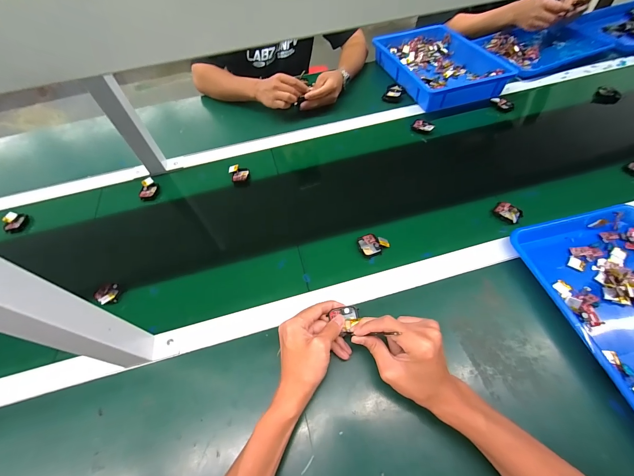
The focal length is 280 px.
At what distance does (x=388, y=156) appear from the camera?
3.501 feet

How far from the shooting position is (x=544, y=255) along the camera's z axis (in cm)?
45.3

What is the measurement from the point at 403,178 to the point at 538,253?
681mm

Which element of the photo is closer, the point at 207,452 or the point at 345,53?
the point at 207,452

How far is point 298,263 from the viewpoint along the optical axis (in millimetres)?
499

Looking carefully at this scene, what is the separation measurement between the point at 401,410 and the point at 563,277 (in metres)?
0.33

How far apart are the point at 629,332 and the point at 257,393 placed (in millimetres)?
530

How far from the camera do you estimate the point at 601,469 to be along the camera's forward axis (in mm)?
314

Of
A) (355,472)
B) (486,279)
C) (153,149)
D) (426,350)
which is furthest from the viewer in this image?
(153,149)

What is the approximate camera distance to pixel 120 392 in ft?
1.28

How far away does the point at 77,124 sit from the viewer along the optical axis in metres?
0.82

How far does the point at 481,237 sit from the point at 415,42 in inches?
27.83

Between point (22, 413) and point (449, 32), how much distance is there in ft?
4.23

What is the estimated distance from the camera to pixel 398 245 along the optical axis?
50.1cm

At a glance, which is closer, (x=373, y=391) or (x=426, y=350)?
(x=426, y=350)

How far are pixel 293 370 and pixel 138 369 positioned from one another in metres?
0.24

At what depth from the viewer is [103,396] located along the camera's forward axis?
1.279ft

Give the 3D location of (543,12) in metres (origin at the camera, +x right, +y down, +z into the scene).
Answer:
(0.650, -0.645, 0.793)

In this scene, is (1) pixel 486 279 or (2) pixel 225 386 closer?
(2) pixel 225 386

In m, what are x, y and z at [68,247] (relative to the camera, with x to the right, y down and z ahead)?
(-0.467, 0.017, 0.521)

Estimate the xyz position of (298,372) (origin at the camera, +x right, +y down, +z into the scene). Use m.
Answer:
(-0.023, 0.161, 0.332)

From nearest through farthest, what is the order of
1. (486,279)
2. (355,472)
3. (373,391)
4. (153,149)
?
(355,472) → (373,391) → (486,279) → (153,149)

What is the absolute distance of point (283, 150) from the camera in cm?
116.5
